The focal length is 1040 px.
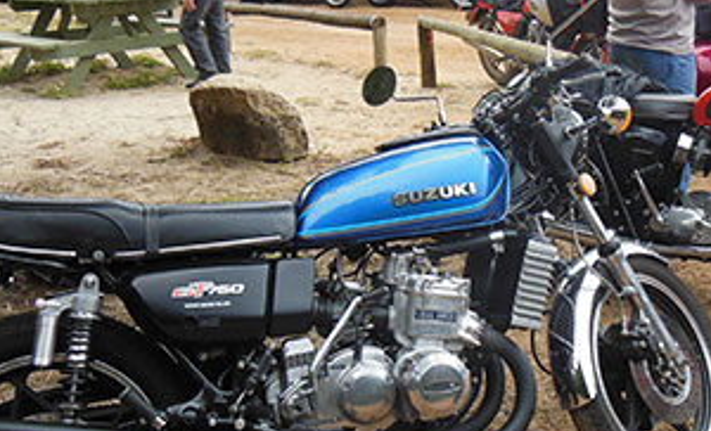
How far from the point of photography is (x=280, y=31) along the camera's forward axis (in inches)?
572

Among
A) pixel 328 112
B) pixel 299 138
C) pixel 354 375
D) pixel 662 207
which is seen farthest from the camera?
pixel 328 112

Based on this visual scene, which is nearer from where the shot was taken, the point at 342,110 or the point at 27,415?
the point at 27,415

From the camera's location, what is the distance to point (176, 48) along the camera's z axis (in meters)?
10.1

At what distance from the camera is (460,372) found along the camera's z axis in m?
2.50

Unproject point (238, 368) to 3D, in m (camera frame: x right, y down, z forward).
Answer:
(-0.28, 0.37, 2.56)

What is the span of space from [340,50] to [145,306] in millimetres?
9927

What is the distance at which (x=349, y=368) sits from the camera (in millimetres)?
2497

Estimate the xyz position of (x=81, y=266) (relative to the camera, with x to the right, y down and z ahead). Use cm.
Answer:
(-61, 11, 246)

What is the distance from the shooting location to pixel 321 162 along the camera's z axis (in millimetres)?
6402

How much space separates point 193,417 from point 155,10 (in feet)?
27.6

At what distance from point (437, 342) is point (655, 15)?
2.59 m

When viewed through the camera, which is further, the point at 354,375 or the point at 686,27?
the point at 686,27

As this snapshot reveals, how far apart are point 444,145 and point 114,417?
1024mm

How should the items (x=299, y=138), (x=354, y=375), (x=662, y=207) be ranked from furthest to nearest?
(x=299, y=138), (x=662, y=207), (x=354, y=375)

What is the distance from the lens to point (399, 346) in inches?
101

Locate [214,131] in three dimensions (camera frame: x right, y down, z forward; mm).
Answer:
(-853, -520, 6549)

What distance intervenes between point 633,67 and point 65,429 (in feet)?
10.5

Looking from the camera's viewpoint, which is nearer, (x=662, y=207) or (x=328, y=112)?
(x=662, y=207)

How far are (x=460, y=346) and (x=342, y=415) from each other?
1.09 feet

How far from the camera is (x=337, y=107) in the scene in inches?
327

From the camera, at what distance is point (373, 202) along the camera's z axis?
254 cm

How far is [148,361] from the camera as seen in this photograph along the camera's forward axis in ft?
8.21
